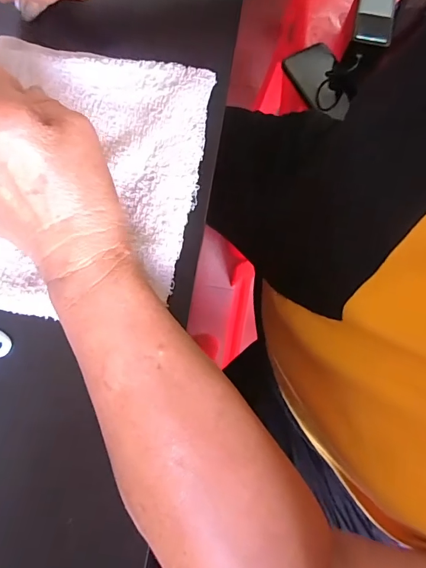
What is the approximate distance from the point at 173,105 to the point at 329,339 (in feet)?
0.616

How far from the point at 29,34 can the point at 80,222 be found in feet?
0.754

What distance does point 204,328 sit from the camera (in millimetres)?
922

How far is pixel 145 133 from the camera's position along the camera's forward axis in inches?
10.44

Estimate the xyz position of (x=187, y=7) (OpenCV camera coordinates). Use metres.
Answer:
(-0.026, -0.261, 0.362)

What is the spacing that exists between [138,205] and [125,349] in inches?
4.23

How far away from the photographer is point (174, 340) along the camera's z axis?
20.9cm

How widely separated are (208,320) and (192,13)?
669mm

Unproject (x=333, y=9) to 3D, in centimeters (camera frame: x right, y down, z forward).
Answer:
(19.7, -46.0, 67.1)

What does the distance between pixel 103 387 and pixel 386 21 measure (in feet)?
2.178

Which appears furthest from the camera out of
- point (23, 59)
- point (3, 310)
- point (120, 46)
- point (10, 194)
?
point (120, 46)

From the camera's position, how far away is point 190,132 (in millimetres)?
270

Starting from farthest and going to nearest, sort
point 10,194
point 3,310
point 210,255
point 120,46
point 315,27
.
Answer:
point 210,255
point 315,27
point 120,46
point 3,310
point 10,194

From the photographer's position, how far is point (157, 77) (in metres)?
0.275

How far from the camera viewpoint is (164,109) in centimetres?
26.8

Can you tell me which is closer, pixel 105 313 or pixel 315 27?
pixel 105 313

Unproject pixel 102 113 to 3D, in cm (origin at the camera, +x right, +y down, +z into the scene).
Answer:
(-8.1, -12.3, 27.5)

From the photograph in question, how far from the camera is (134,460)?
0.656ft

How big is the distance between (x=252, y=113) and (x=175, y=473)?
18.93 inches

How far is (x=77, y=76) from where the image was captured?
280 millimetres

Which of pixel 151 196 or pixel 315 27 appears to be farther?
pixel 315 27

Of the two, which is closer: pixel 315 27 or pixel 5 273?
pixel 5 273

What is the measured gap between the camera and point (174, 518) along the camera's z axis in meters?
0.196
